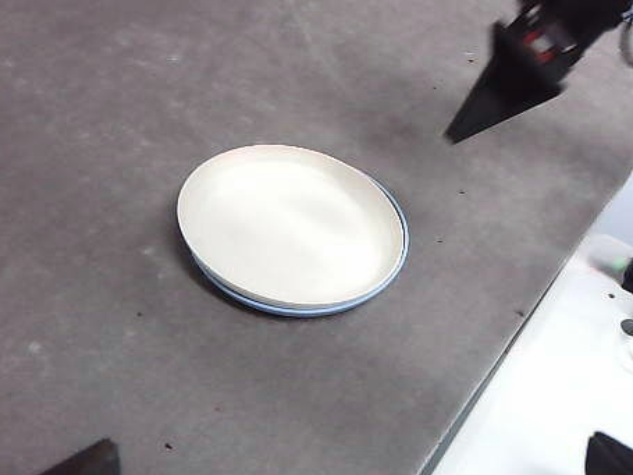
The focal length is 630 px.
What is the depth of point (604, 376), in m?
0.538
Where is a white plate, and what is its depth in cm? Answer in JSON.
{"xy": [291, 223], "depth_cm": 59.6}
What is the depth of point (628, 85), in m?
0.842
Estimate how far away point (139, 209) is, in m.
0.592
